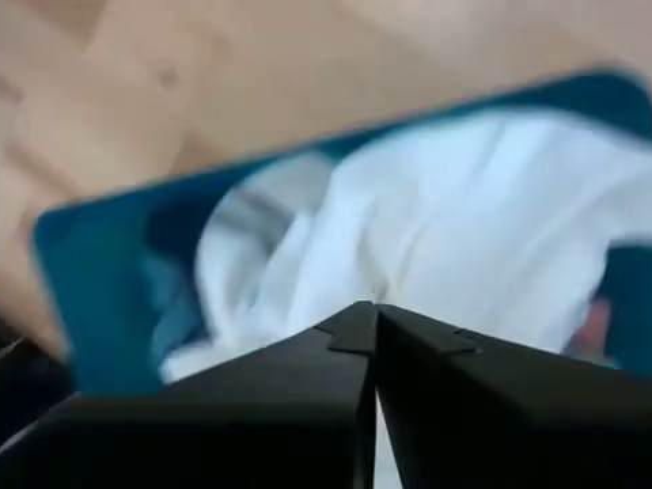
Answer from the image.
[INFO] point (50, 42) range from camera: 10.0 in
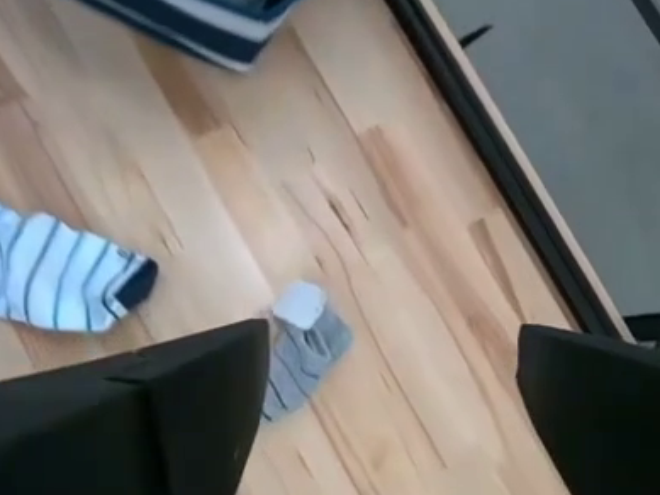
[INFO] point (509, 409) range from camera: 18.3 in
